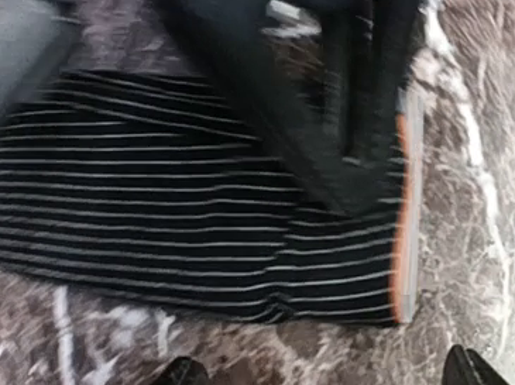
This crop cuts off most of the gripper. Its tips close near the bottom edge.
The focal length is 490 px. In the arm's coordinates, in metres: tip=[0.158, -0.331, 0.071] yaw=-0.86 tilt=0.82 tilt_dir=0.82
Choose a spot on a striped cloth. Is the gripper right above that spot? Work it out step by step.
Striped cloth: at (124, 186)
Where the gripper would land: (349, 354)
Offset right in the picture ≈ -0.083 m
Offset up in the picture ≈ 0.060 m
Picture right, in the arm's axes = (cos(yaw), sin(yaw)) = (cos(-0.86), sin(-0.86)) = (0.652, -0.758)
Picture up, in the arm's axes = (-sin(yaw), cos(yaw)) = (0.758, 0.652)
Move = offset right × picture right + offset up × picture up = -0.083 × (0.652, -0.758) + 0.060 × (0.758, 0.652) = (-0.009, 0.102) m
New position = tip + move = (0.158, -0.331) + (-0.009, 0.102) = (0.149, -0.229) m
Length of the move = √((-0.009)² + 0.102²) = 0.102 m
Lined up (within 0.02 m)? 0.102 ≥ 0.02, so no
